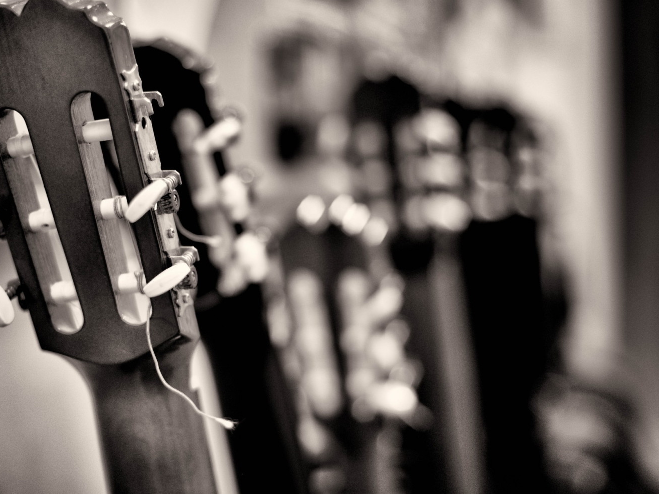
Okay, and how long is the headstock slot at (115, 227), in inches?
4.4 in
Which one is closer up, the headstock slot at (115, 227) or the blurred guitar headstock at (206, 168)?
The headstock slot
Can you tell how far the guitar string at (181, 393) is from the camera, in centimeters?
33.8 cm
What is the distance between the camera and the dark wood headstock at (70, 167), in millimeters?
319 mm
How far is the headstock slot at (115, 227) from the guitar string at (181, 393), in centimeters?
8.6 cm
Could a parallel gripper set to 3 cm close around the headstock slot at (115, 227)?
Yes
